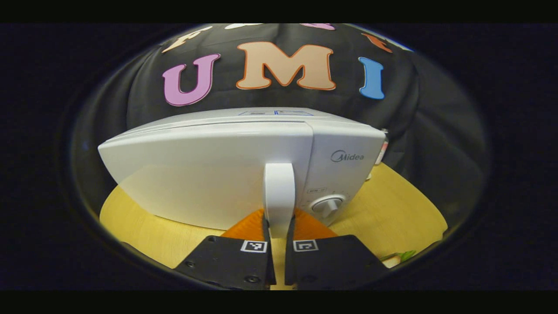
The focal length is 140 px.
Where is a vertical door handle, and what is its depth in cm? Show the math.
Location: (279, 192)
Endpoints: (263, 200), (295, 200)
Size in pixels = 295 − 263 = 32 px
Physical size ≈ 2.3 cm
Distance = focal length × physical size / size in pixels = 140 × 2.3 / 32 = 10.1 cm
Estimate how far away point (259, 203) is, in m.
0.141
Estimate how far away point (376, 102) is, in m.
0.453
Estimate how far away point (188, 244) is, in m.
0.164
